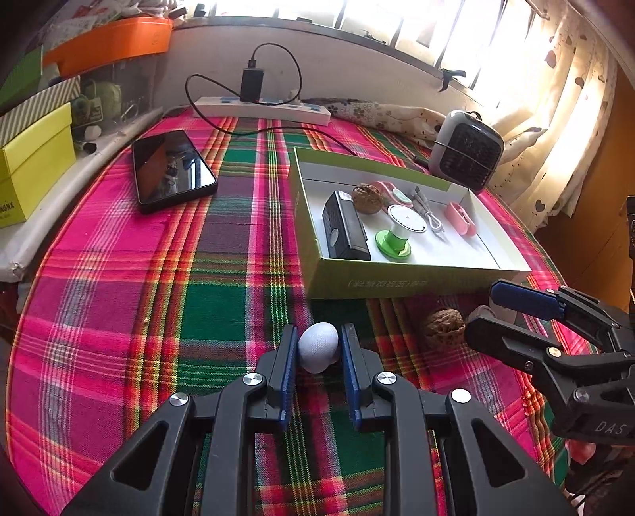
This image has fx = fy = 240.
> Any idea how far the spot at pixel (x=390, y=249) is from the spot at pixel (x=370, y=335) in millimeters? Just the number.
76
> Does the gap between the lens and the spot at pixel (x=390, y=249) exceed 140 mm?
Yep.
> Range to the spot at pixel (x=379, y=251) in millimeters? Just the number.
190
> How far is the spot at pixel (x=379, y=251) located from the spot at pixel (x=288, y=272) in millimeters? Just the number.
77
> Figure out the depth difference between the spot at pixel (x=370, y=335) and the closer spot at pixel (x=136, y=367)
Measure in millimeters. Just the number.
48
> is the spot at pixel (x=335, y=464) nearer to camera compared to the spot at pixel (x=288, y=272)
Yep.
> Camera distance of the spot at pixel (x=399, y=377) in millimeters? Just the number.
77
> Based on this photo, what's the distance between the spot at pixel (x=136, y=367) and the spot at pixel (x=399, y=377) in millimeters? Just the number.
124
